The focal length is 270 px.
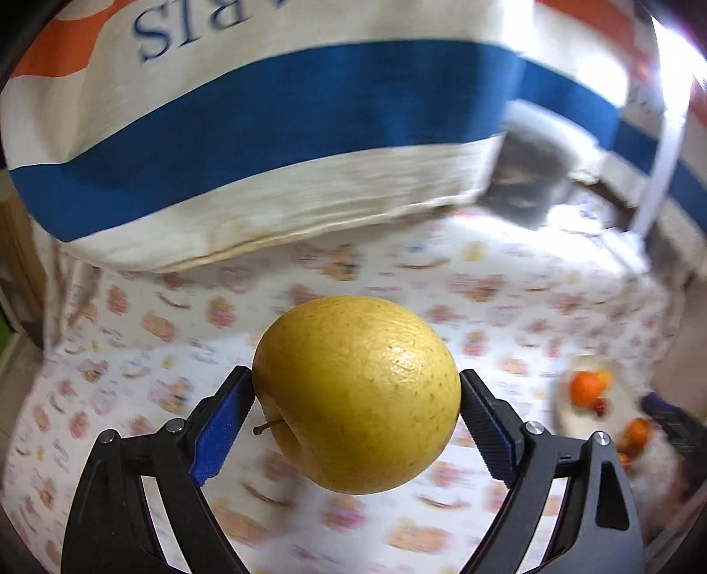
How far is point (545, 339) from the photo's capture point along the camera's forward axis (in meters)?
0.276

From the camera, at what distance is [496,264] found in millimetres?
211

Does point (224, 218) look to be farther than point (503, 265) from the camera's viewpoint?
No

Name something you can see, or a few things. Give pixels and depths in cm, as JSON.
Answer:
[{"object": "plate", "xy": [571, 411], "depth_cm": 21.5}, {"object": "yellow apple", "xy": [358, 406], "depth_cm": 7.8}]

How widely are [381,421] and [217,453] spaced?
5.6cm

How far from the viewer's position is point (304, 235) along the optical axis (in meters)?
0.153

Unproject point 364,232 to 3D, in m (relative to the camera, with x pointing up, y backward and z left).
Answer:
(0.047, -0.199, -0.009)

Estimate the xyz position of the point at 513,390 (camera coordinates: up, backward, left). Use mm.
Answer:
(-103, -244, -175)

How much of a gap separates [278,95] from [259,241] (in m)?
0.085

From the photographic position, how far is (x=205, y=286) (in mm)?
225

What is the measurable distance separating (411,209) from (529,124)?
12.8 centimetres

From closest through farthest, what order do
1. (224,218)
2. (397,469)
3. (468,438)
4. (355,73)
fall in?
1. (397,469)
2. (355,73)
3. (224,218)
4. (468,438)

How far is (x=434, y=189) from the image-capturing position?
0.494 feet

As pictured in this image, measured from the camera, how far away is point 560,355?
28.1 centimetres

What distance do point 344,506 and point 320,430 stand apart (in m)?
0.129

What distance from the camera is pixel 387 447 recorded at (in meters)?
0.077

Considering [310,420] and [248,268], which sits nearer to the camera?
[310,420]

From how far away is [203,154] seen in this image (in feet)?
0.393
